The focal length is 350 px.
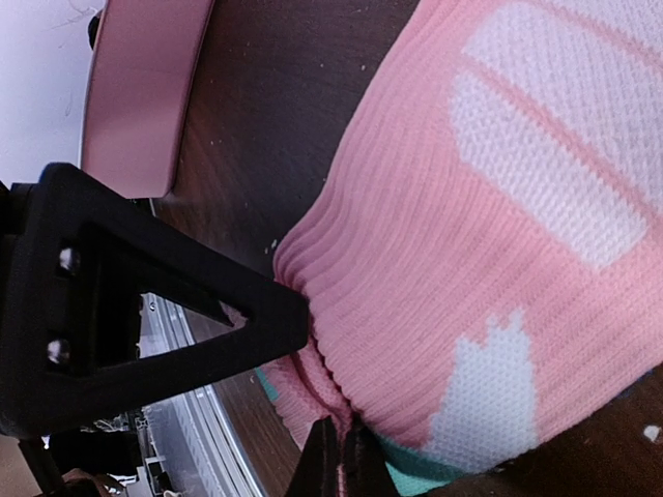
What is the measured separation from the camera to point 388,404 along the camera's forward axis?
0.255 ft

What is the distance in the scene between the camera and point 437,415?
0.068m

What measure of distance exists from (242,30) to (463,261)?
0.584ft

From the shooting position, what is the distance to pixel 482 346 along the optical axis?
61mm

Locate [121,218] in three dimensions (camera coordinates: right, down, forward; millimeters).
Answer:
(-51, -7, 73)

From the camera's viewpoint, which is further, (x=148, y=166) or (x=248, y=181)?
(x=148, y=166)

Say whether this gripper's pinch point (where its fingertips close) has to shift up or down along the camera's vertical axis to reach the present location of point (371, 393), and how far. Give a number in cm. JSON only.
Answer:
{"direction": "up", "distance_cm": 1.8}

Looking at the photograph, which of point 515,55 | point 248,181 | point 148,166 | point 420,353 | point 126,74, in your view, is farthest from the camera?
point 148,166

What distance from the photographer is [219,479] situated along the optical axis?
0.212 meters

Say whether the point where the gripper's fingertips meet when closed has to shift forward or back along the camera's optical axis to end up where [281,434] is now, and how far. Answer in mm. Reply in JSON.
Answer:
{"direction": "forward", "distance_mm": 43}

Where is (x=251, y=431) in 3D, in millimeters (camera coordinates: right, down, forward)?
(-44, 96, 162)

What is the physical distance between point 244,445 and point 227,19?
0.261 m

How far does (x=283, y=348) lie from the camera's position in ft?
0.299

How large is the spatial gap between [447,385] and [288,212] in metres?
0.082

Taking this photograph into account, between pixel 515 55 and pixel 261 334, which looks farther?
pixel 261 334

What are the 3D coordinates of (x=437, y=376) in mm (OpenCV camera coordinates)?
(21, 27, 69)

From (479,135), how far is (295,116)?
79 millimetres

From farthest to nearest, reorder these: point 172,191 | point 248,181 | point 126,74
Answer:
point 172,191, point 126,74, point 248,181

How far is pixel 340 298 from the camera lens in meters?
0.092

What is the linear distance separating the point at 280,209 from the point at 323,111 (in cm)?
4.1

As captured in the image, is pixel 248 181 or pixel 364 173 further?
pixel 248 181

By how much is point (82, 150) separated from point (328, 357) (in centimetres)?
24.2

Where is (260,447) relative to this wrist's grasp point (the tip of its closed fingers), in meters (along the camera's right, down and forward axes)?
(-0.040, 0.047, 0.062)

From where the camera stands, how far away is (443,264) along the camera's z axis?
68 millimetres

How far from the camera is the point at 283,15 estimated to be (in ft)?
0.429

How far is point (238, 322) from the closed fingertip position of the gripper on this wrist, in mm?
54

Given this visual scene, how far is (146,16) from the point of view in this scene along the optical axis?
191 millimetres
